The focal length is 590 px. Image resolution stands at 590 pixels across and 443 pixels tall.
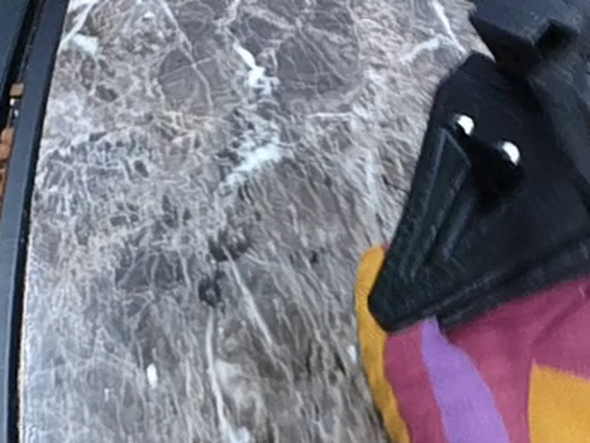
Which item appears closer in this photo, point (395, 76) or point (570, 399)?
point (570, 399)

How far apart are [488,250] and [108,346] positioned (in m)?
0.115

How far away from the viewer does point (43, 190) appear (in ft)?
0.631

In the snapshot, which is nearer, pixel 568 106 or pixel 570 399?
pixel 568 106

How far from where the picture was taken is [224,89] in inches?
9.20

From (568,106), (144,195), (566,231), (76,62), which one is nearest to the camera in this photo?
(568,106)

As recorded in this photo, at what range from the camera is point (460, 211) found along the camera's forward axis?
0.173m

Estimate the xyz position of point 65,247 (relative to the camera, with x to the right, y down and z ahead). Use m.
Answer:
(-0.075, 0.007, 0.183)

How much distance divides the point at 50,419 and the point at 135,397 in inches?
1.05

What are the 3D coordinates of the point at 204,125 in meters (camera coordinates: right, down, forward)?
(-0.035, -0.037, 0.221)

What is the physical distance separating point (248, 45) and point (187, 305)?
125mm

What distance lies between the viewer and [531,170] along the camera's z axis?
0.146m

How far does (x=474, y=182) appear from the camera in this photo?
17.4 cm

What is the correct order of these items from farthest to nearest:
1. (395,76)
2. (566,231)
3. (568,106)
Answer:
(395,76) → (566,231) → (568,106)

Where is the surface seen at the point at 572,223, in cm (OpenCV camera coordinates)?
(7.3, 0.0, 14.3)

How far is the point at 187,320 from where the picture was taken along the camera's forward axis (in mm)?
180

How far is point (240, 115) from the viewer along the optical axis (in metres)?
0.228

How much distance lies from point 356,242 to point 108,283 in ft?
0.286

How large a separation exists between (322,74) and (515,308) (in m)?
0.129

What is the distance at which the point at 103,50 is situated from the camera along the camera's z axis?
0.762ft

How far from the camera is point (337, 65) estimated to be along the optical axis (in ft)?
0.837

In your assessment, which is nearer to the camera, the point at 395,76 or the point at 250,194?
the point at 250,194

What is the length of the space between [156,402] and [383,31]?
20.3cm
